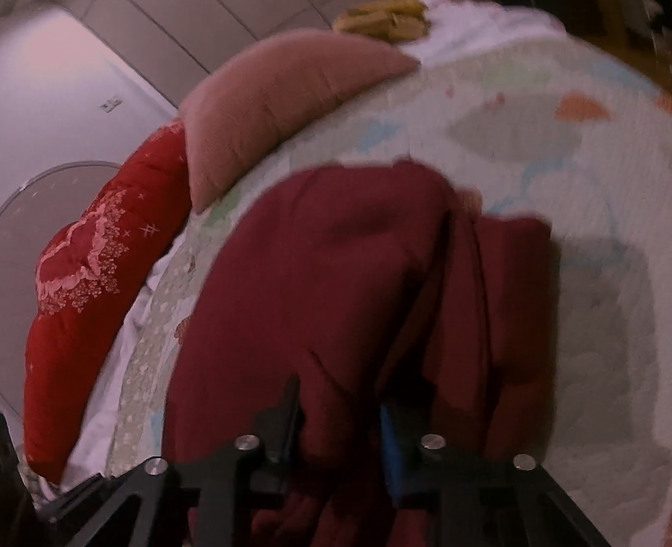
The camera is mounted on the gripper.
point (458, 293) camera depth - 11.7 centimetres
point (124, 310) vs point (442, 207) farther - point (124, 310)
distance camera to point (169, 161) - 55.0 centimetres
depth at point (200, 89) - 48.4 centimetres
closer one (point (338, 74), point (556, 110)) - point (556, 110)
